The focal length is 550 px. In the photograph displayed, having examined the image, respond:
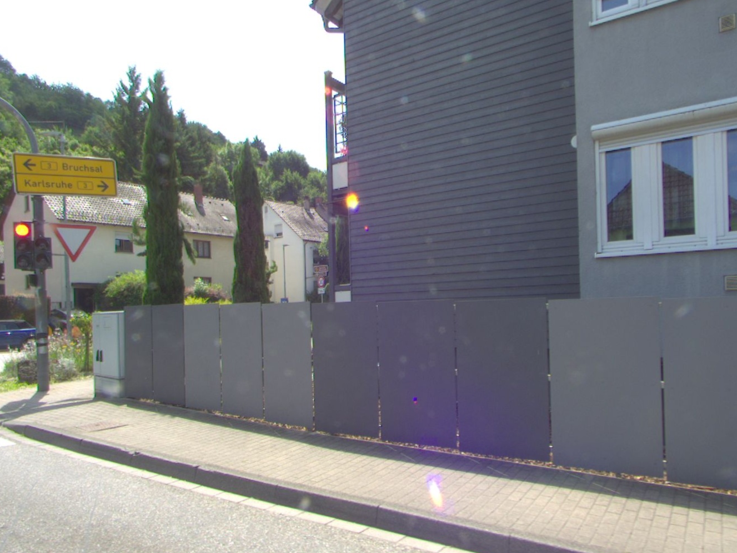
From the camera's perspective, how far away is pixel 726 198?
225 inches

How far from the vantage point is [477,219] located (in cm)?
858

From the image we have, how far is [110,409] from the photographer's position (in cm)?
794

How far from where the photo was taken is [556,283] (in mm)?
7818

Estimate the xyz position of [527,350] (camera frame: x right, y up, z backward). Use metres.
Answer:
(1.44, -0.65, -4.84)

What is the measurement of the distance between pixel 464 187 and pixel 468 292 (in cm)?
162

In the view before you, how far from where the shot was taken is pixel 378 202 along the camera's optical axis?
31.9 feet

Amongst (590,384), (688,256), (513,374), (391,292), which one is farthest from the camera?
(391,292)

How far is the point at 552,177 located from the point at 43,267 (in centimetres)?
928

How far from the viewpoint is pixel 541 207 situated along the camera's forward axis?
316 inches

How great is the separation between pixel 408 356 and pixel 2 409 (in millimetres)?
7009

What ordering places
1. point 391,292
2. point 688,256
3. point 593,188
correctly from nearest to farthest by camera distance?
point 688,256
point 593,188
point 391,292

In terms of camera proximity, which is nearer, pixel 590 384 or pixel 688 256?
pixel 590 384

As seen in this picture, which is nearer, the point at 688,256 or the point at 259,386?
the point at 688,256

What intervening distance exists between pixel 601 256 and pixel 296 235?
156 feet

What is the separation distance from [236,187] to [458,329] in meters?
8.60

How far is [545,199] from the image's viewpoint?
26.2 feet

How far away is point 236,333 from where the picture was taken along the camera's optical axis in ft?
23.4

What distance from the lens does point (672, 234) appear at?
20.4ft

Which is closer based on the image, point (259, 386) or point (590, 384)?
point (590, 384)

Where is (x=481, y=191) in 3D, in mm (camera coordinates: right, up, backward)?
(1785, 1274, -8589)

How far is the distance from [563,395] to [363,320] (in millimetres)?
2199

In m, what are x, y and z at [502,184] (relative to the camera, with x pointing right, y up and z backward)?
(2.06, 1.35, -8.37)
